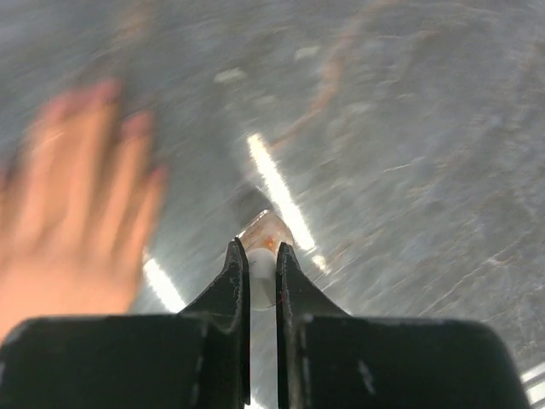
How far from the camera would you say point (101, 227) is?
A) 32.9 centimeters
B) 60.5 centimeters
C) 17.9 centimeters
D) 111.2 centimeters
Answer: C) 17.9 centimeters
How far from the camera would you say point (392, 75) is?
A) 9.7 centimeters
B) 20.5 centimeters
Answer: B) 20.5 centimeters
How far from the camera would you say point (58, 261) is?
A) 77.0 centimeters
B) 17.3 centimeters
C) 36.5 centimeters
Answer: B) 17.3 centimeters
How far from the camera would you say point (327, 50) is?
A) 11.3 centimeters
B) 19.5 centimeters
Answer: B) 19.5 centimeters
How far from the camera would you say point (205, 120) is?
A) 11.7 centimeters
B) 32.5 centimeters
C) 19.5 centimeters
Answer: C) 19.5 centimeters
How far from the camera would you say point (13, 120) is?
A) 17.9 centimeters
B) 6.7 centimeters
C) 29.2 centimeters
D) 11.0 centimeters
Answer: A) 17.9 centimeters
